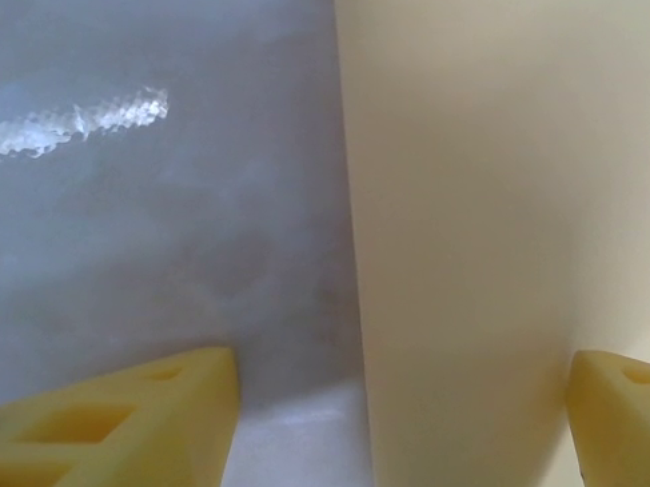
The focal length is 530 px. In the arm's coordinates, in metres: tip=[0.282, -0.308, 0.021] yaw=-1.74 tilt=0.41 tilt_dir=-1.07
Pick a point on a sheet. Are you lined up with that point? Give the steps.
Sheet: pixel (542, 151)
Going straight down, the gripper lands at: (395, 359)
Error right in the picture ≈ 0.027 m
Error up in the picture ≈ 0.038 m
Picture right, in the arm's axes = (cos(yaw), sin(yaw)) = (cos(-1.74), sin(-1.74)) = (-0.168, -0.986)
Picture up, in the arm's axes = (-sin(yaw), cos(yaw)) = (0.986, -0.168)
Move = error right · picture right + error up · picture up = 0.027 · (-0.168, -0.986) + 0.038 · (0.986, -0.168) = (0.033, -0.033) m
Goal = tip + move = (0.282, -0.308) + (0.033, -0.033) = (0.315, -0.341) m
Length of the move = √(0.033² + (-0.033)²) = 0.047 m
Lined up (within 0.02 m)? 0.047 ≥ 0.02, so no
